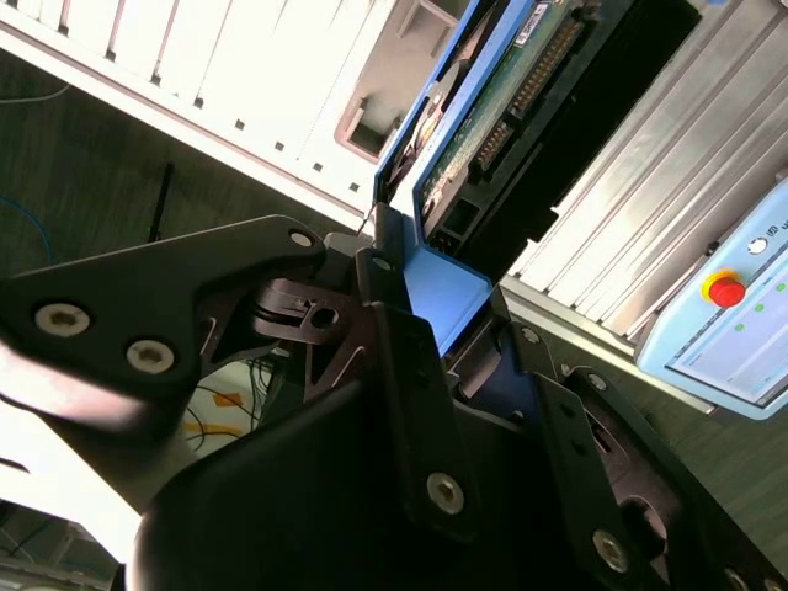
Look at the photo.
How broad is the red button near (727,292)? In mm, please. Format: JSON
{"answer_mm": 30}
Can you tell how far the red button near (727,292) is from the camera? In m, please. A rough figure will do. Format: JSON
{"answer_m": 0.47}
